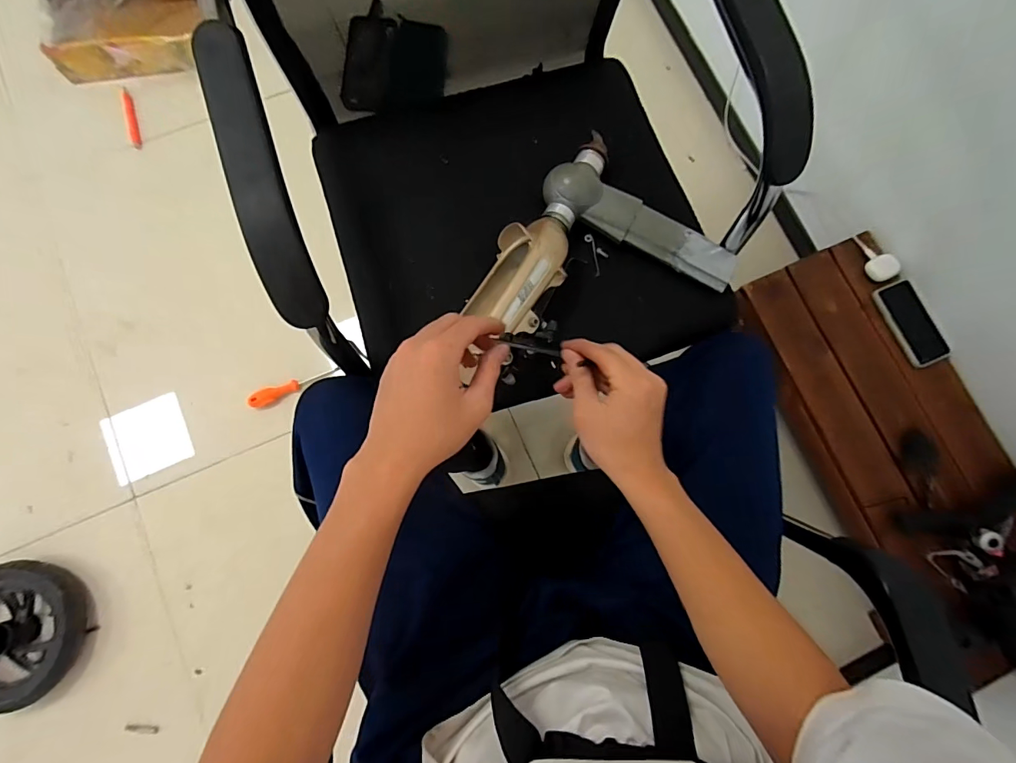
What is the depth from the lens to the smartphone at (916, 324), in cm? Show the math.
Edges: (887, 284), (935, 363)
True size across the line of sight ≈ 17.5 cm
Size in pixels = √((935 - 887)² + (363 - 284)²) = 92 px
Focal length ≈ 460 px
Depth = focal length · true size / size in pixels = 460 · 17.5 / 92 = 87.5 cm
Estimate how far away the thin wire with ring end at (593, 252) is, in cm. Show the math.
Edges: (587, 234), (600, 275)
True size across the line of sight ≈ 5.7 cm
Size in pixels = √((600 - 587)² + (275 - 234)²) = 43 px
Depth = focal length · true size / size in pixels = 460 · 5.7 / 43 = 61.0 cm
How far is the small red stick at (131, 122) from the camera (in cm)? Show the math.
Edges: (124, 87), (137, 149)
True size across the line of sight ≈ 15.7 cm
Size in pixels = √((137 - 124)² + (149 - 87)²) = 63 px
Depth = focal length · true size / size in pixels = 460 · 15.7 / 63 = 114.6 cm
